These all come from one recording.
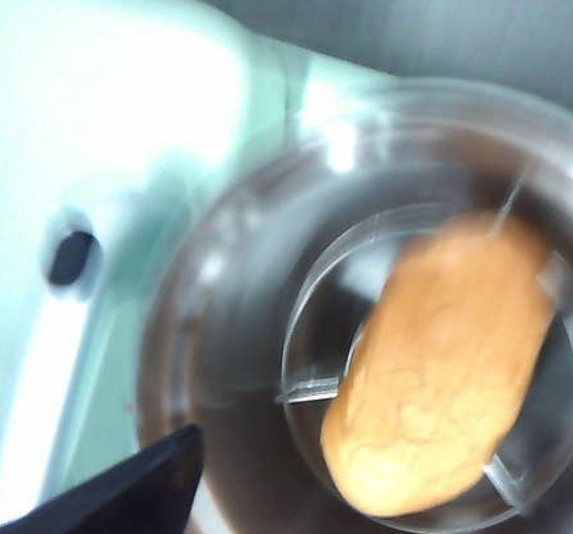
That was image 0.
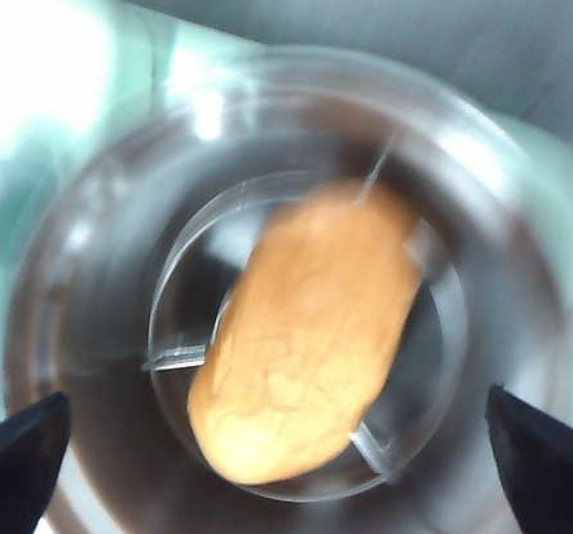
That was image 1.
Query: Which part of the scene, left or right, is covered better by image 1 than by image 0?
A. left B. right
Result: B
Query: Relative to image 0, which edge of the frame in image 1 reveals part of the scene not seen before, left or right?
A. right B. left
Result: A
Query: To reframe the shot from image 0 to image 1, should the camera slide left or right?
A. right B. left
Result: A
